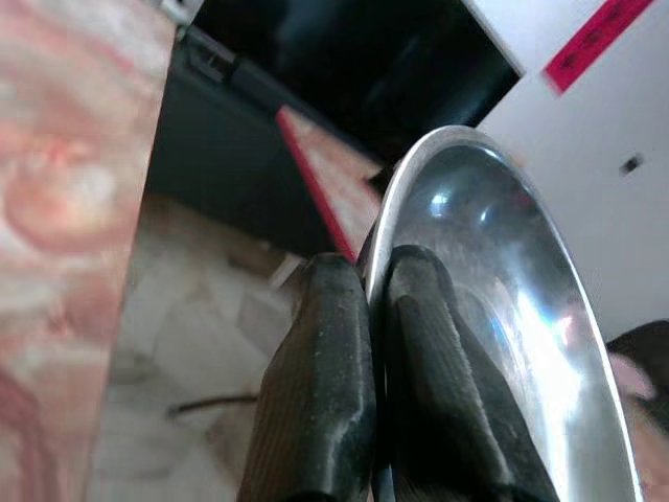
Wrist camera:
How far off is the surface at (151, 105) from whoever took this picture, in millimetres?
I'd say 405 millimetres.
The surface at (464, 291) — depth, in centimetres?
18.5 centimetres.
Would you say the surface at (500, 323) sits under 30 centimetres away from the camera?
yes
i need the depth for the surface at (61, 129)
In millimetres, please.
It's about 275 millimetres away.
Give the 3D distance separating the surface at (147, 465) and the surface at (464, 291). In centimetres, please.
95.4 centimetres
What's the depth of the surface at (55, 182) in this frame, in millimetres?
It's roughly 234 millimetres from the lens.
